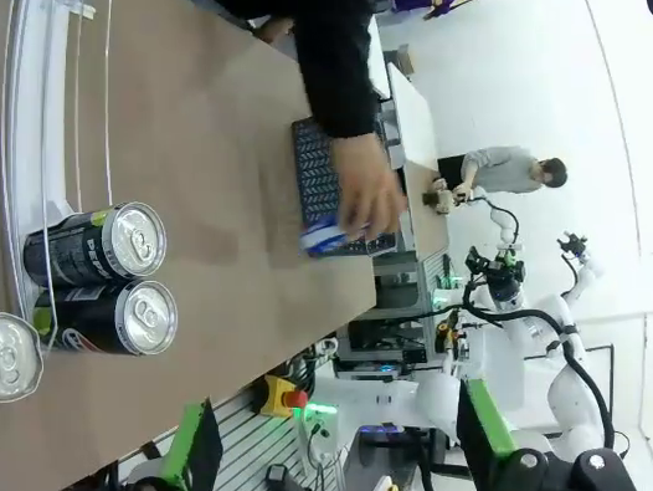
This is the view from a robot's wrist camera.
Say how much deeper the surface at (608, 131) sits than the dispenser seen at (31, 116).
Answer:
around 3.172 m
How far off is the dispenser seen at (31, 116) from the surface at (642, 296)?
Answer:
around 4.498 m
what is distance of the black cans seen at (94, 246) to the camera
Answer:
around 0.287 m
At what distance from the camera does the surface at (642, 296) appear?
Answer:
around 3.446 m
